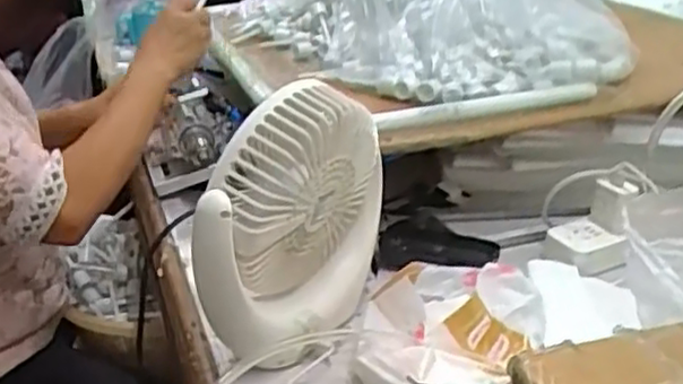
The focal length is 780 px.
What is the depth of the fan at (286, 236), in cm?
59.9
